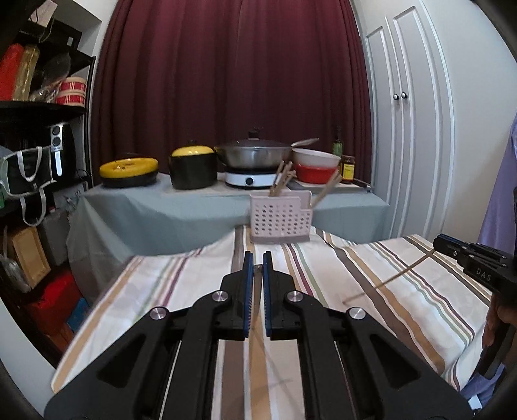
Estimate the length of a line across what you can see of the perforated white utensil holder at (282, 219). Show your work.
Physical size: about 18.1 cm
Opposite edges: (250, 217), (312, 215)
Apparent size = sqrt((312 - 250)^2 + (217 - 215)^2) = 62 px
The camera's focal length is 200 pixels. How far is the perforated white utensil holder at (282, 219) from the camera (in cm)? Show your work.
Distance = focal length * physical size / apparent size = 200 * 18.1 / 62 = 58.4 cm
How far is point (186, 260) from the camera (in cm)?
49.8
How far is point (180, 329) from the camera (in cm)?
6.2
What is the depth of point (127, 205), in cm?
63.4
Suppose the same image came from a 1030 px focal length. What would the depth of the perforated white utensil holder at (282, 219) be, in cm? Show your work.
Distance = focal length * physical size / apparent size = 1030 * 18.1 / 62 = 300.7 cm
